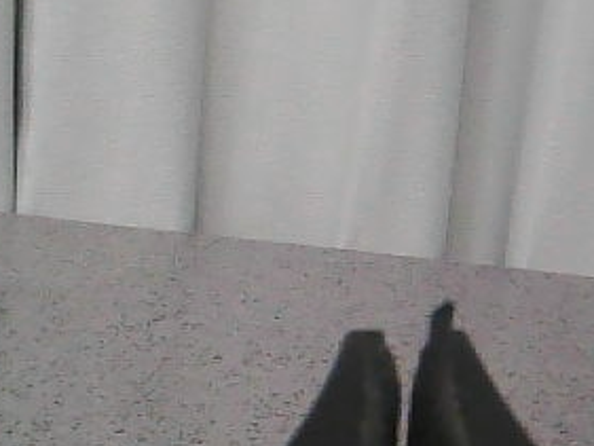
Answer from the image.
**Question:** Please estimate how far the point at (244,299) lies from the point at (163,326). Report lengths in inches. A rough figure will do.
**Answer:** 2 in

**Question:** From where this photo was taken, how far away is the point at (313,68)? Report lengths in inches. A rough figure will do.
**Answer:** 25 in

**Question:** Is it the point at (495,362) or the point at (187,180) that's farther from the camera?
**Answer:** the point at (187,180)

